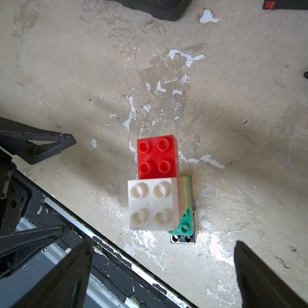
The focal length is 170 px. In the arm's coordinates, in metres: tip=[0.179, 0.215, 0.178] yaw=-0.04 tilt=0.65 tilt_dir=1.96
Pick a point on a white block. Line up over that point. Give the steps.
White block: pixel (158, 184)
Spot straight below the gripper: (189, 212)
Offset right in the picture ≈ -0.006 m
Offset up in the picture ≈ 0.034 m
Picture right, in the arm's axes = (cos(yaw), sin(yaw)) = (cos(-0.04), sin(-0.04)) = (0.999, -0.040)
Picture up, in the arm's axes = (-sin(yaw), cos(yaw)) = (0.040, 0.999)
Move = offset right * picture right + offset up * picture up = -0.006 * (0.999, -0.040) + 0.034 * (0.040, 0.999) = (-0.005, 0.034) m
Target = tip + move = (0.179, 0.215) + (-0.005, 0.034) = (0.174, 0.249) m
Distance to move = sqrt((-0.005)^2 + 0.034^2) = 0.034 m
Already lined up (within 0.02 m)? 0.034 >= 0.02, so no
